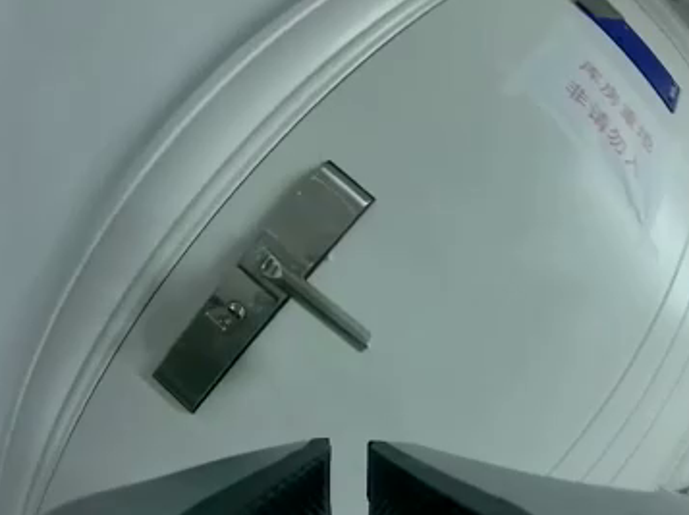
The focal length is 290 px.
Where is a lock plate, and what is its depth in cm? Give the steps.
Pixel: (329, 201)
Opposite edges: (235, 265), (282, 305)
Span in pixels = √((282 − 235)² + (305 − 265)²) = 62 px
Real span ≈ 5.8 cm
Distance = focal length × real span ÷ span in pixels = 290 × 5.8 ÷ 62 = 27.1 cm
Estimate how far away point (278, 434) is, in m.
0.274
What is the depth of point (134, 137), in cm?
24.1
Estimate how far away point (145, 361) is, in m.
0.266
